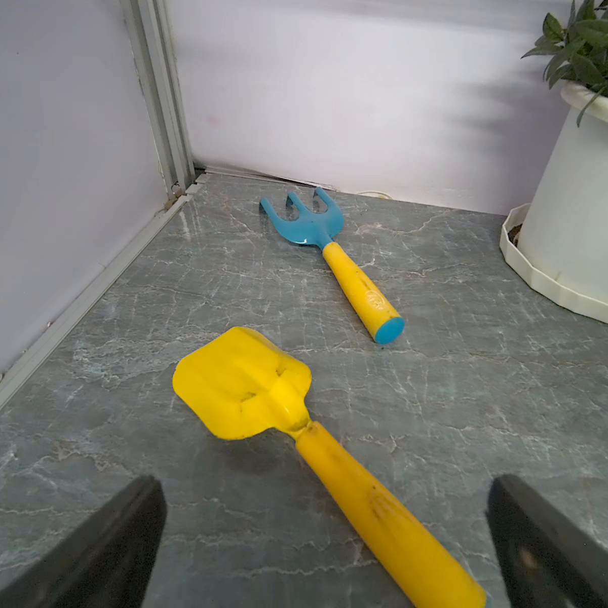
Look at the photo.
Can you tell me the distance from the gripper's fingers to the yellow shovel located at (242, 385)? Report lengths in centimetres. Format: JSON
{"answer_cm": 11.4}
